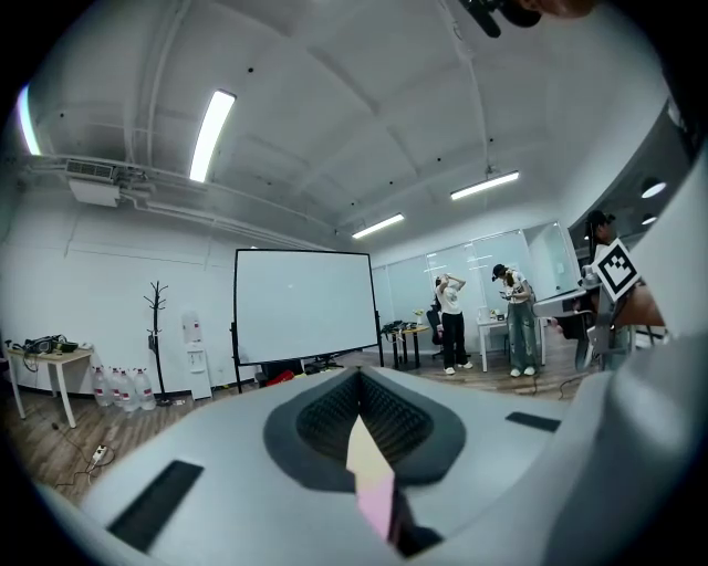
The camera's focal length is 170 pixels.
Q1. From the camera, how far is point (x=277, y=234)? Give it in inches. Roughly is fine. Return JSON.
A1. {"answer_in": 117}

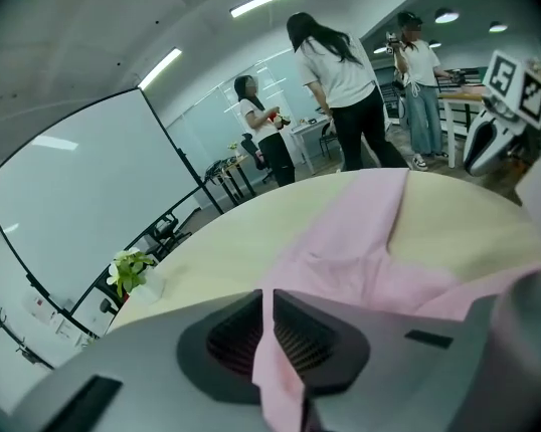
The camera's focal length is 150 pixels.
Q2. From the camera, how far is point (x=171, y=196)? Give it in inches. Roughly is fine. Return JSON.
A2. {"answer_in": 35}

